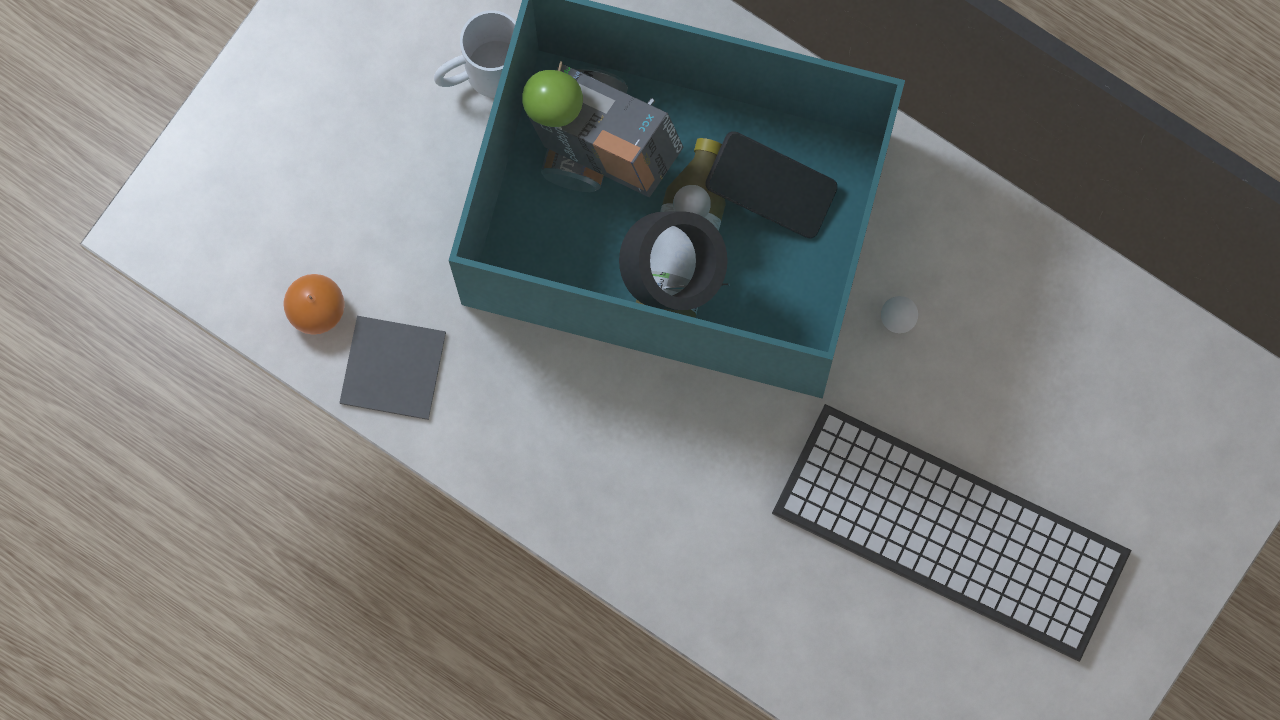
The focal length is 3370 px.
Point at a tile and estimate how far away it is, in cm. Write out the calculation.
Position in the image: (392, 367)
Edge pixels: (348, 359), (437, 375)
Size in pixels = sqrt((437 - 348)^2 + (375 - 359)^2) = 90 px
Actual size: about 9.6 cm
Distance from the camera = focal length * actual size / size in pixels = 3370 * 9.6 / 90 = 359.5 cm
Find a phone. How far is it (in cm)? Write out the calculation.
Position in the image: (771, 184)
Edge pixels: (758, 213), (785, 156)
Size in pixels = sqrt((785 - 758)^2 + (213 - 156)^2) = 63 px
Actual size: about 6.7 cm
Distance from the camera = focal length * actual size / size in pixels = 3370 * 6.7 / 63 = 358.4 cm
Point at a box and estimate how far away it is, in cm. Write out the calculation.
Position in the image: (616, 136)
Edge pixels: (588, 167), (624, 93)
Size in pixels = sqrt((624 - 588)^2 + (167 - 93)^2) = 82 px
Actual size: about 8.9 cm
Distance from the camera = focal length * actual size / size in pixels = 3370 * 8.9 / 82 = 365.8 cm
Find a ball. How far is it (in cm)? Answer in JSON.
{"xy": [692, 200], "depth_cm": 352.8}
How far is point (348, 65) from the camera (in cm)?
367.0
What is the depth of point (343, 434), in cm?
435.9
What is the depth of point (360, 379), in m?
3.598
